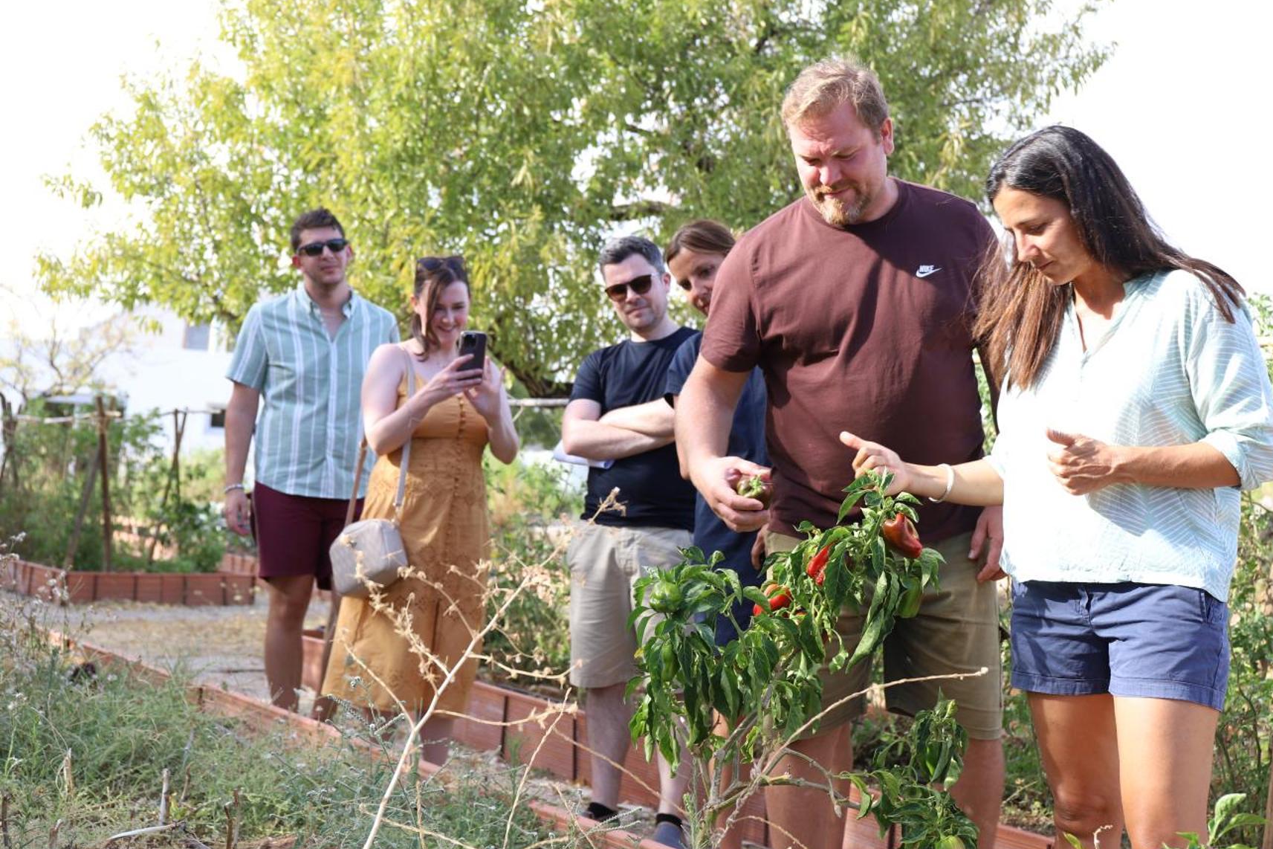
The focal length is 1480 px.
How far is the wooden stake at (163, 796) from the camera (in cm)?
332.4
